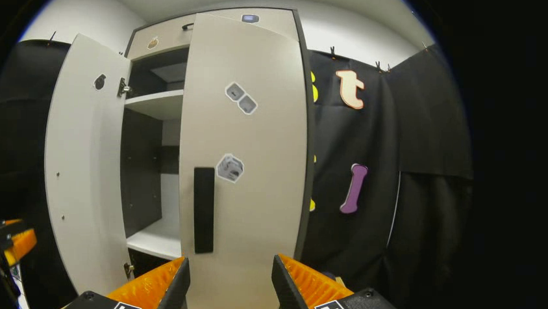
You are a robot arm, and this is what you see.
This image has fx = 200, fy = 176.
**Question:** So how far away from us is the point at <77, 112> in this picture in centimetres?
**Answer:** 24.7

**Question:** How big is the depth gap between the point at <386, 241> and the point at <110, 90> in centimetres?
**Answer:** 61.3

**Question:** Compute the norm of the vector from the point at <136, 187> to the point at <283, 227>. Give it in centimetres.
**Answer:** 47.6

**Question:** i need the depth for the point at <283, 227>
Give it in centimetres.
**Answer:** 34.9

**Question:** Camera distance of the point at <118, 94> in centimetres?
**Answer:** 38.8

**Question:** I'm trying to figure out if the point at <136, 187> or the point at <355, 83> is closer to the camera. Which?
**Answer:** point at <136, 187>

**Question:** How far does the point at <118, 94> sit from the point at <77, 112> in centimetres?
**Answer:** 16.1

